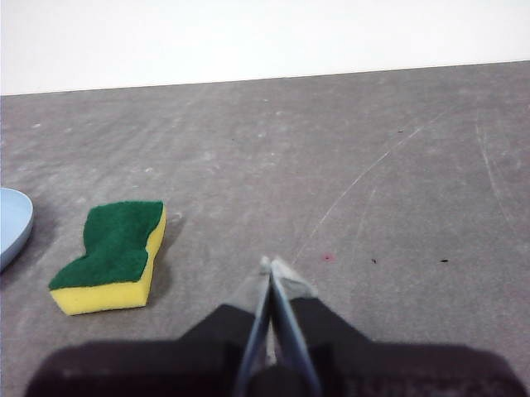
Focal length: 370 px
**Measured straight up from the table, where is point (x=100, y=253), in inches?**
1.4 inches.

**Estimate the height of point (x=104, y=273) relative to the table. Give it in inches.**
1.3 inches.

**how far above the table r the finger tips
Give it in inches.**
4.7 inches.

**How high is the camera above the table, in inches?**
8.5 inches.

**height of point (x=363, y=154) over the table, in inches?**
0.0 inches.

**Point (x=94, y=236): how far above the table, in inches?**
1.2 inches.

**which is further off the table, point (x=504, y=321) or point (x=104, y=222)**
Point (x=104, y=222).

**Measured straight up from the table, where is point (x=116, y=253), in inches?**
1.3 inches.

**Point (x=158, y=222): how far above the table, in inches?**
1.1 inches.

